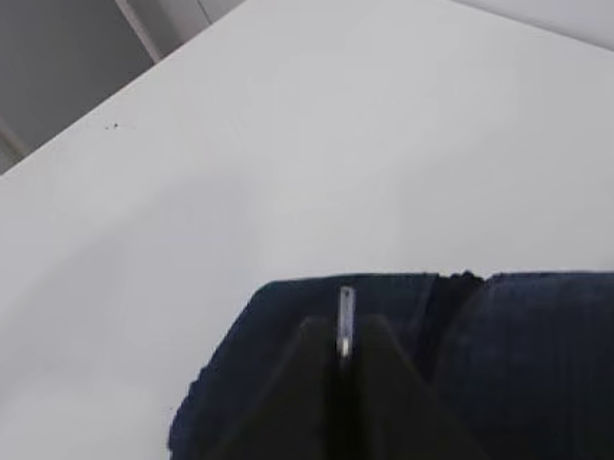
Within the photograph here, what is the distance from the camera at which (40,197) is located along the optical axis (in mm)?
626

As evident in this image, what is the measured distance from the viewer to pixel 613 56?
49.3cm

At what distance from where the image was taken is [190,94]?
653 mm

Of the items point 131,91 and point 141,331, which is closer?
point 141,331

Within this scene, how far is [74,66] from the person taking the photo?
1440mm

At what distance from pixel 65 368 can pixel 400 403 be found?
438 millimetres

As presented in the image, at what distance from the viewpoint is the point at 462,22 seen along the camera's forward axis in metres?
0.583

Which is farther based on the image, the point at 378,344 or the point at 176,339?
the point at 176,339

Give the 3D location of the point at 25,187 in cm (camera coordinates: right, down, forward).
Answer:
(-24.9, -3.8, 64.4)

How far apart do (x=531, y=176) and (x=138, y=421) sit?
29.0cm

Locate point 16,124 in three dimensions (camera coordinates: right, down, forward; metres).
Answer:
(-0.546, -0.200, 1.371)

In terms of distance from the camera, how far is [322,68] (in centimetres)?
61.1

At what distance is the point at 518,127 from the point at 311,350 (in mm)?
418

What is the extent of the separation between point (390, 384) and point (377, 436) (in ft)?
0.039

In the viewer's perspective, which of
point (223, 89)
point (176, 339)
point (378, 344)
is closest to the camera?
point (378, 344)

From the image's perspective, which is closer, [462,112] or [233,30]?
[462,112]

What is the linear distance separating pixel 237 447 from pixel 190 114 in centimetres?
57.4

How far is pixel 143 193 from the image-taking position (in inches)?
22.86

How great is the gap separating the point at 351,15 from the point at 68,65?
0.945 m

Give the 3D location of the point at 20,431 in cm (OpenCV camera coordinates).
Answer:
(-18.0, 12.7, 46.3)

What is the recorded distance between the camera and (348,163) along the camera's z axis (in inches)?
20.51

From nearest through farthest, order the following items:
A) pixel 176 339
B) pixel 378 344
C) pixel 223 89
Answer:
pixel 378 344
pixel 176 339
pixel 223 89

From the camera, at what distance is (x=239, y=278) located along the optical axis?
484 millimetres
